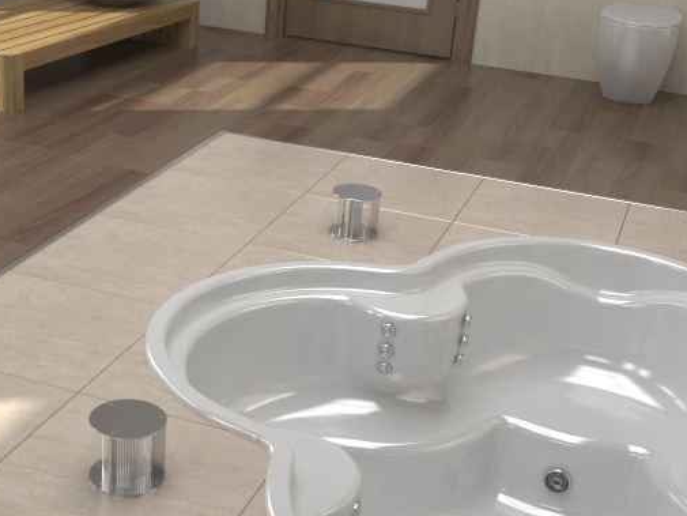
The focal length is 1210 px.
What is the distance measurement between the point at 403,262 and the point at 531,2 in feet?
8.60

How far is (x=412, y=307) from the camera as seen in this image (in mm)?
3334

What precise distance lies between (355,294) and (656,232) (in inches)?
43.9

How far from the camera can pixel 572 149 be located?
4.70 meters

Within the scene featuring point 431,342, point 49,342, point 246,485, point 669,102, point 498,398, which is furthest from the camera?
point 669,102

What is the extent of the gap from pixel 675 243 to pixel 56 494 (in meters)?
2.28

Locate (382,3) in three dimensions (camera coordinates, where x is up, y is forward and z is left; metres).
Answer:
(1.25, 5.97, -0.19)

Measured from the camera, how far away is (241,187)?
13.1 feet

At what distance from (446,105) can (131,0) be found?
59.5 inches

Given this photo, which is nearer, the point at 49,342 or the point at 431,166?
the point at 49,342

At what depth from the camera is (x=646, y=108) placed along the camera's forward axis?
5.37 metres

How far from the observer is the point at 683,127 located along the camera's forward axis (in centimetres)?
513

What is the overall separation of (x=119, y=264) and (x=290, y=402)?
2.03 feet

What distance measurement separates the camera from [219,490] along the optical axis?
2.33 metres

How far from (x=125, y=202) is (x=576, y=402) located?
151 cm

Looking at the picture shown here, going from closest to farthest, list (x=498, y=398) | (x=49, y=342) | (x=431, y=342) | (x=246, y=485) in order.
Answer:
(x=246, y=485) < (x=49, y=342) < (x=431, y=342) < (x=498, y=398)

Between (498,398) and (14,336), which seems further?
(498,398)

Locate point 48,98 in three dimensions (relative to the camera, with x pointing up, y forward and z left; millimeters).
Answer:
(636, 4772, 1179)

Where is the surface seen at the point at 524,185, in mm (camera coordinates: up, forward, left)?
(249, 4240, -624)

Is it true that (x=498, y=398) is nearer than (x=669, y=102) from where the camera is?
Yes

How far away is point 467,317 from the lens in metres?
3.38

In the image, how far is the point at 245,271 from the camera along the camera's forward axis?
329cm

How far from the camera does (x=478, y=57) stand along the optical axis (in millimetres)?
5887
